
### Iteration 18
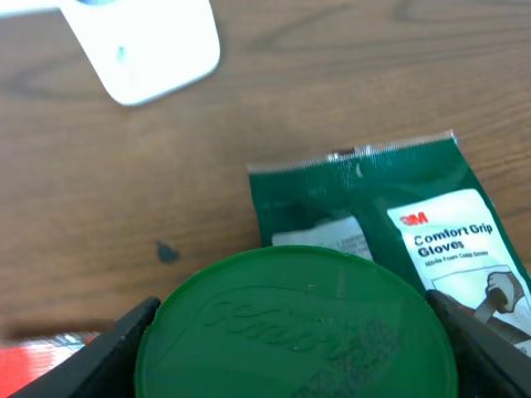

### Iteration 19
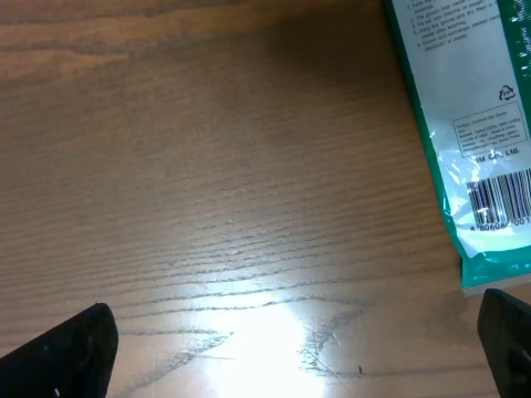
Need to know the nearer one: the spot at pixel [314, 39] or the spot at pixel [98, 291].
The spot at pixel [314, 39].

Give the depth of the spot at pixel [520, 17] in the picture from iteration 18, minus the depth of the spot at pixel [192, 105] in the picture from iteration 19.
10.2 cm.

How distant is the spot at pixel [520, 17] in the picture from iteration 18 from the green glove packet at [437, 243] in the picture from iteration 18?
~27.6 cm.

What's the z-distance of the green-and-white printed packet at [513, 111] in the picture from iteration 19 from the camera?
~18.3 cm.

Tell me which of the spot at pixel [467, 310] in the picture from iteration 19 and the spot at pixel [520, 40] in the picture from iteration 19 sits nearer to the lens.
The spot at pixel [520, 40] in the picture from iteration 19.

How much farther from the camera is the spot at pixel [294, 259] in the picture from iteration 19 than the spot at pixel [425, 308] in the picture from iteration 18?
15.3 cm.

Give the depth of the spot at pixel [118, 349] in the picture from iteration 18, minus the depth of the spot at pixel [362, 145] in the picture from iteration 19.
-14.3 cm.

